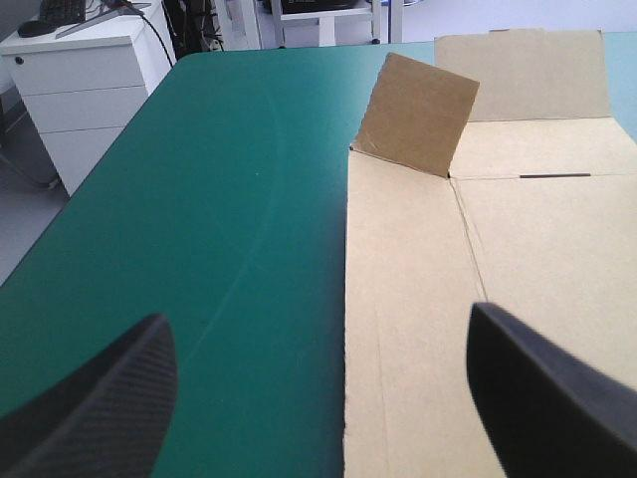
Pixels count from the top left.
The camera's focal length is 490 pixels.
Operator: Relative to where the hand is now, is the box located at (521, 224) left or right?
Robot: Right
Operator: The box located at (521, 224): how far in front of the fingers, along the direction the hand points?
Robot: 261 millimetres
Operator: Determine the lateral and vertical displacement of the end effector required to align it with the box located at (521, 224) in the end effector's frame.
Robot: Right 164 millimetres; down 74 millimetres
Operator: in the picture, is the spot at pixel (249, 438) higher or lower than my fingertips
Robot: Lower
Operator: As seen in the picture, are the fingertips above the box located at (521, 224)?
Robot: No
